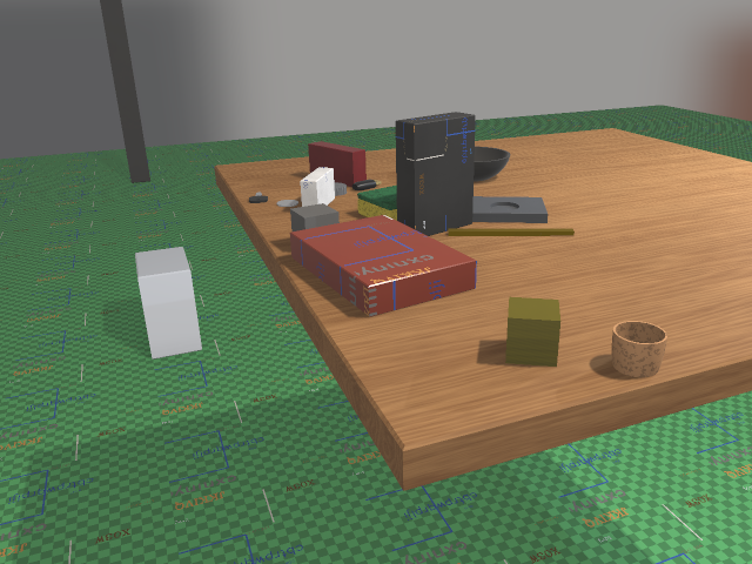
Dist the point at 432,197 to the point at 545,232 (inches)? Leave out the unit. 4.6
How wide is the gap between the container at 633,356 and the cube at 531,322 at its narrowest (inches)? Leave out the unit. 1.3
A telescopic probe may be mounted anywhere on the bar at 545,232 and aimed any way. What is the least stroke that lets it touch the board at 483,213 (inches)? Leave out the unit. 1.3
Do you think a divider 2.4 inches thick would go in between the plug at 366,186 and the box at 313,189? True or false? false
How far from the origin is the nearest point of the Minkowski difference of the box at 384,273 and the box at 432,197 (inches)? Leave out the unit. 0.8
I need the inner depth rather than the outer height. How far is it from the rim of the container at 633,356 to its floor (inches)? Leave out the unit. 0.8
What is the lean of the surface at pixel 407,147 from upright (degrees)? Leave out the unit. 0
